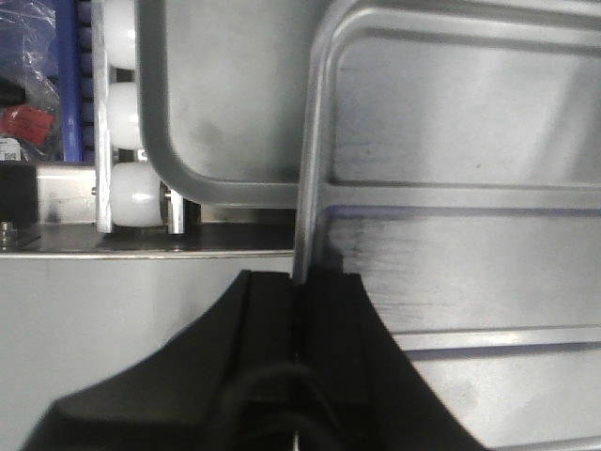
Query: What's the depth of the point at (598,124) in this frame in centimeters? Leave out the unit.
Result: 13.9
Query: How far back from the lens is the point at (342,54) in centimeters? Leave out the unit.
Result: 11.7
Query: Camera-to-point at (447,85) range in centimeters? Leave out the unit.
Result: 12.2
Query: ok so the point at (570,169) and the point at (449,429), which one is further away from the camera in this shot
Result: point at (570,169)
